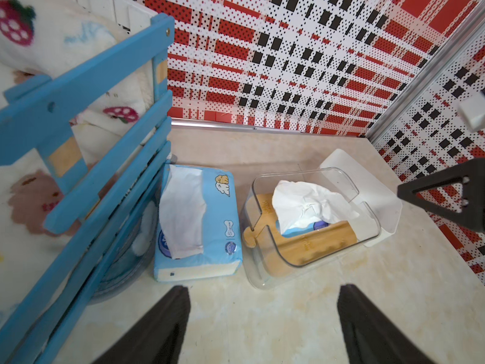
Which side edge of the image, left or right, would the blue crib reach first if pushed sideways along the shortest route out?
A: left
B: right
A: left
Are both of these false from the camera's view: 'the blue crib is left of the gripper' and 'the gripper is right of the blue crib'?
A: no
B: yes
A: no
